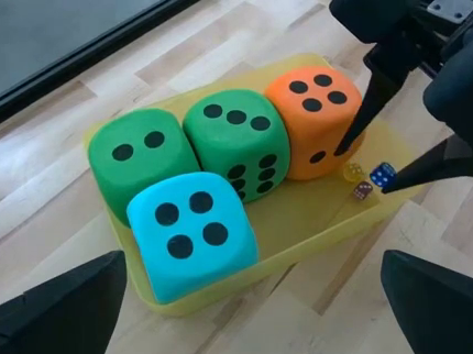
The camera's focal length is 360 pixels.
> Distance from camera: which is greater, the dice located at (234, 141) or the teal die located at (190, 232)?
The dice.
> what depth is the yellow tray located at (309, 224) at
Approximately 34.1 centimetres.
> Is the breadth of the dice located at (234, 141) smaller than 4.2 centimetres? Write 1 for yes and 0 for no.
0
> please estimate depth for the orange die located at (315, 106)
Depth: 30.9 centimetres.
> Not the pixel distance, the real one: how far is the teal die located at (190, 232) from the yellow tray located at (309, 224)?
Straight line: 14.4 centimetres.
